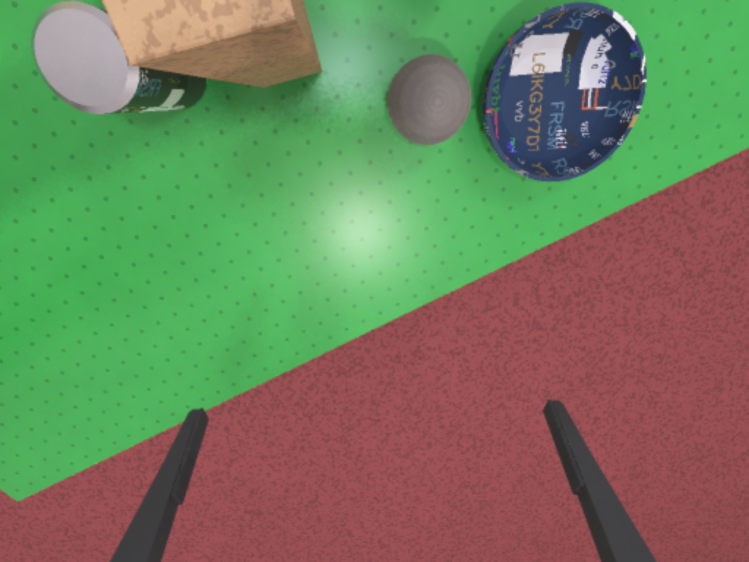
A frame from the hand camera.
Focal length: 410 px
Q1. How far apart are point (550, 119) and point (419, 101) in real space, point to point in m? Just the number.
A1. 0.147

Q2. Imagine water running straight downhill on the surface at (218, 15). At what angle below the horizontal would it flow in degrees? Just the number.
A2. 0

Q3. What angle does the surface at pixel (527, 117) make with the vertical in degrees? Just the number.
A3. 90

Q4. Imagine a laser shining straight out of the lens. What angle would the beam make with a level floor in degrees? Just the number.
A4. 66

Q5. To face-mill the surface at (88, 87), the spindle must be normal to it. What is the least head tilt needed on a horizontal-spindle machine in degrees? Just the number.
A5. 90

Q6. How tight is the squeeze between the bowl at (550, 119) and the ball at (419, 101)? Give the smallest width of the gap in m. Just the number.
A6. 0.012

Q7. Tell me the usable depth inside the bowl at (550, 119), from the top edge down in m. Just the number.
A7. 0.037

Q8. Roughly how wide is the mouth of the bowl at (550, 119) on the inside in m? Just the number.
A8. 0.125

